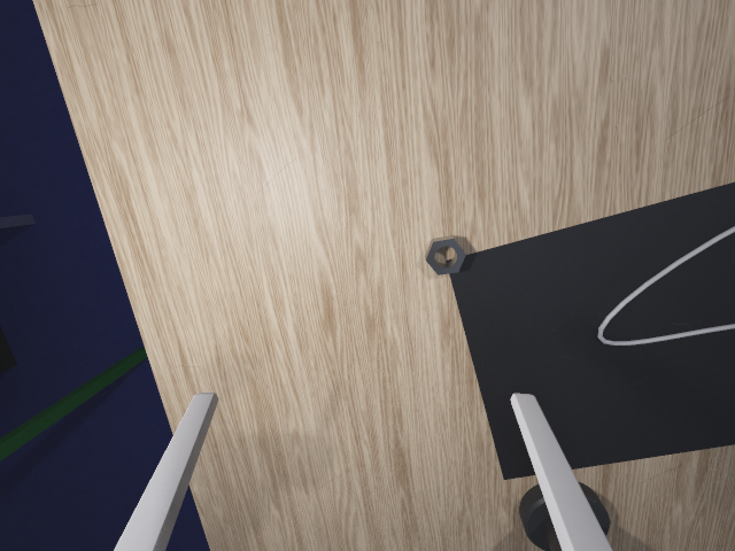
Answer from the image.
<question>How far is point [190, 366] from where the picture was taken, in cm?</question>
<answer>Somewhere near 40.7cm.</answer>
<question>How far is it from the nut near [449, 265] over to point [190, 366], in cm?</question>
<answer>~31.4cm</answer>
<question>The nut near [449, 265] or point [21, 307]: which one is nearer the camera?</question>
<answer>The nut near [449, 265] is closest.</answer>
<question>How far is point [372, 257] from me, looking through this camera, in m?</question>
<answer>About 0.348m.</answer>
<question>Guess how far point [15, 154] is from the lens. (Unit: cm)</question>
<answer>Around 126.4cm.</answer>
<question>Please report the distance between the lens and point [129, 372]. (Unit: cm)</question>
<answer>I'd estimate 147.7cm.</answer>
